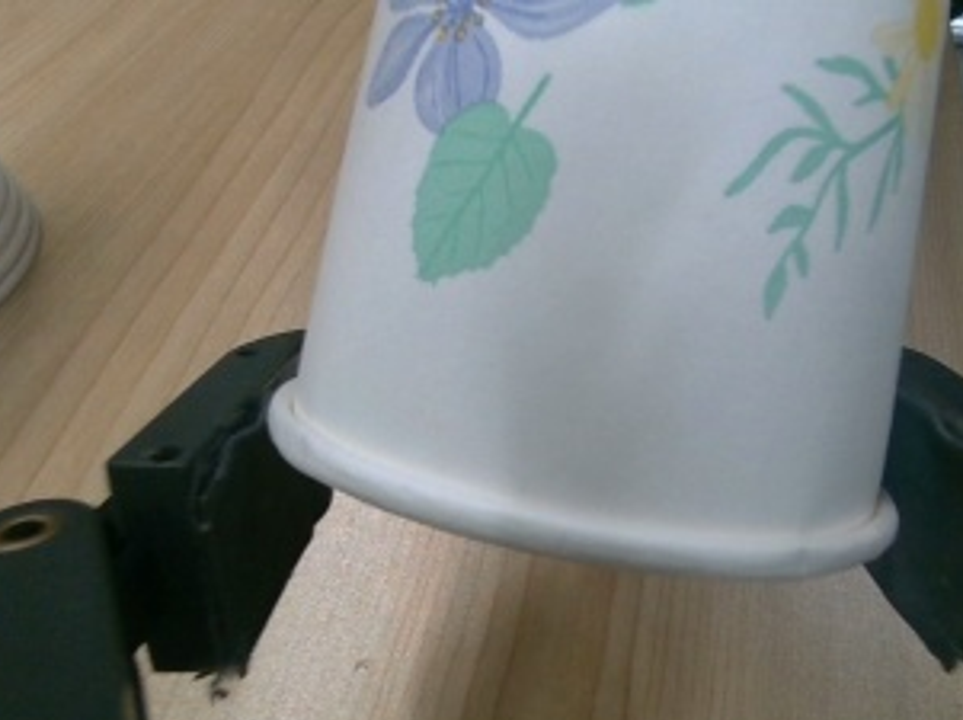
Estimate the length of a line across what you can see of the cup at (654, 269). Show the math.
Physical size: about 5.9 cm
Edges: (329, 237), (905, 295)
Size in the image = sqrt((905 - 329)^2 + (295 - 237)^2) = 579 px
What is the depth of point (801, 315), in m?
0.063
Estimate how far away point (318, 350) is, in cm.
7.3
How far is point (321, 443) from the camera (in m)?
0.068
